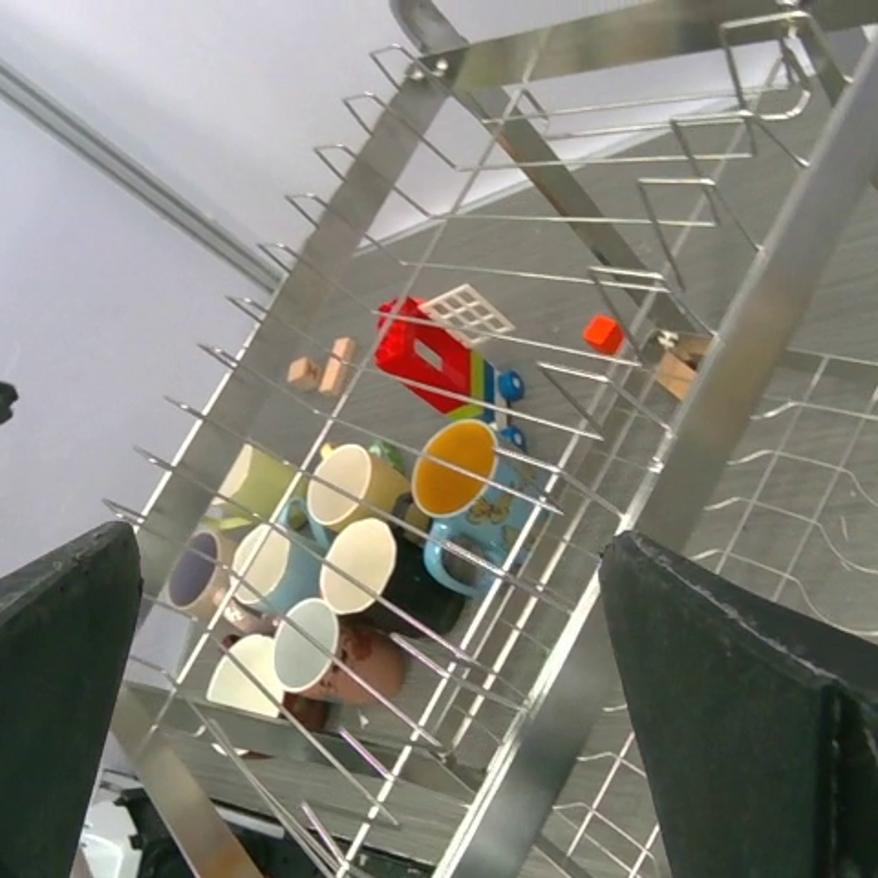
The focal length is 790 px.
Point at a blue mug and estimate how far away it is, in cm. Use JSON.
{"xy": [476, 513], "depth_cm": 60.7}
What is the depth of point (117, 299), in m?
1.047
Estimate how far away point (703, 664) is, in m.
0.102
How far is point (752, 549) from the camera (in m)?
0.559
